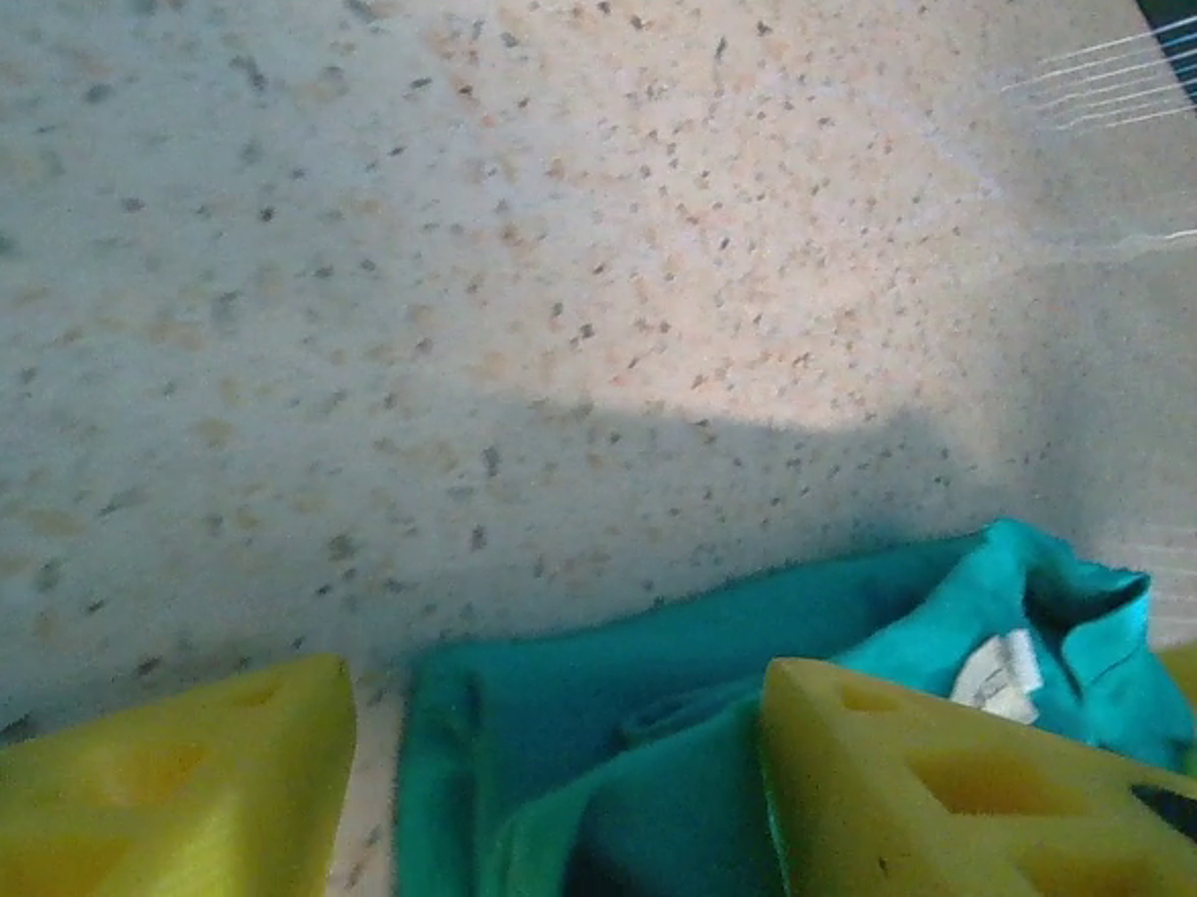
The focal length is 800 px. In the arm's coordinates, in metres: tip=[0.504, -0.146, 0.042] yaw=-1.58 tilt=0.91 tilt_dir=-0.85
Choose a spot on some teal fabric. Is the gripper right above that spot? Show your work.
Teal fabric: pixel (583, 806)
Going straight down, the gripper lands at: (459, 669)
Offset right in the picture ≈ 0.000 m
Offset up in the picture ≈ -0.010 m
Picture right, in the arm's axes = (cos(yaw), sin(yaw)) = (cos(-1.58), sin(-1.58)) = (-0.009, -1.000)
Picture up, in the arm's axes = (-sin(yaw), cos(yaw)) = (1.000, -0.009)
Move = offset right × picture right + offset up × picture up = 0.000 × (-0.009, -1.000) + (-0.010) × (1.000, -0.009) = (-0.010, 0.000) m
New position = tip + move = (0.504, -0.146) + (-0.010, 0.000) = (0.494, -0.146) m
Distance to move = √((-0.010)² + 0.000²) = 0.010 m
Lined up (within 0.02 m)? 0.010 < 0.02, so yes
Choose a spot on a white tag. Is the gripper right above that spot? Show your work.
White tag: pixel (1000, 674)
Going straight down, the gripper lands at: (459, 669)
Offset right in the picture ≈ 0.096 m
Offset up in the picture ≈ -0.010 m
Picture right, in the arm's axes = (cos(yaw), sin(yaw)) = (cos(-1.58), sin(-1.58)) = (-0.009, -1.000)
Picture up, in the arm's axes = (-sin(yaw), cos(yaw)) = (1.000, -0.009)
Move = offset right × picture right + offset up × picture up = 0.096 × (-0.009, -1.000) + (-0.010) × (1.000, -0.009) = (-0.011, -0.096) m
New position = tip + move = (0.504, -0.146) + (-0.011, -0.096) = (0.493, -0.242) m
Distance to move = √((-0.011)² + (-0.096)²) = 0.097 m
Lined up (within 0.02 m)? 0.097 ≥ 0.02, so no
